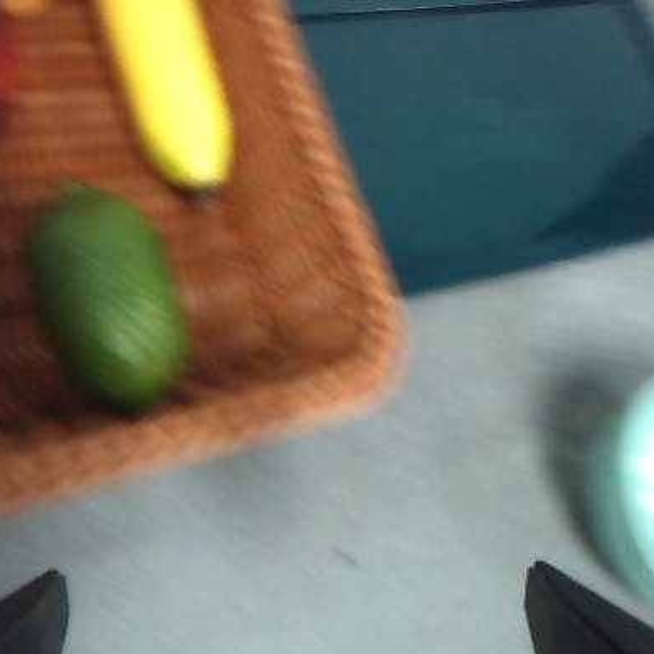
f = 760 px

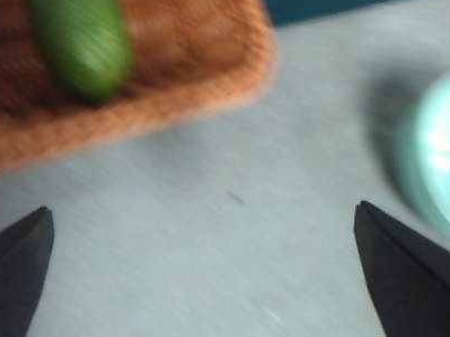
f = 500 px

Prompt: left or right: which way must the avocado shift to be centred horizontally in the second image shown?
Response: right

